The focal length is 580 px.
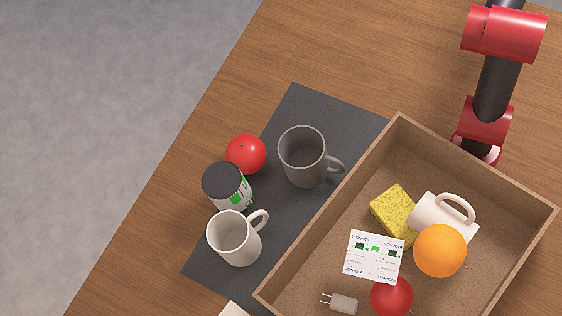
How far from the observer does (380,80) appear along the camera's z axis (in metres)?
1.171

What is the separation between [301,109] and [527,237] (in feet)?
1.588

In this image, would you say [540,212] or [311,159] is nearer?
[540,212]

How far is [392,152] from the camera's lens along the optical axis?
1.100 m

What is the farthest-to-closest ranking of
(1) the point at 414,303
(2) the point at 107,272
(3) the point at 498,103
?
(2) the point at 107,272 → (1) the point at 414,303 → (3) the point at 498,103

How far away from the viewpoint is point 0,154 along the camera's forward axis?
2335 millimetres

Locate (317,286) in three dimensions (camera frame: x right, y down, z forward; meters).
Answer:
(0.064, 0.227, 1.024)

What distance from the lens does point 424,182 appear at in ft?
3.498

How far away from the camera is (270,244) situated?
1.071m

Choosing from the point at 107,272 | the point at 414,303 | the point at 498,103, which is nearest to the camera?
the point at 498,103

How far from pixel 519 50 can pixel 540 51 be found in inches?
15.52

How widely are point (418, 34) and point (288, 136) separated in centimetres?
37.3

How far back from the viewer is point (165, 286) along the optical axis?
1076 millimetres

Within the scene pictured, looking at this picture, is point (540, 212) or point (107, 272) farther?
point (107, 272)

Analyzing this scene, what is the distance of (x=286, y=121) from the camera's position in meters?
1.167

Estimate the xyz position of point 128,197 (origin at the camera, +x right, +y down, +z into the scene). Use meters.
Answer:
(-0.570, 0.147, 2.163)

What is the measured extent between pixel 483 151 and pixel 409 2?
0.401 metres

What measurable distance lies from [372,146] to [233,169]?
24.6 cm

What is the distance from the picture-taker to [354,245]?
0.929 metres

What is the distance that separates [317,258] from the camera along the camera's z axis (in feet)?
3.423

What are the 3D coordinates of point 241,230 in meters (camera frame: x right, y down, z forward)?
(-0.074, 0.136, 1.087)

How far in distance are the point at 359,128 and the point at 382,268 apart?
319 mm

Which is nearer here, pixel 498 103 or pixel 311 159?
pixel 498 103
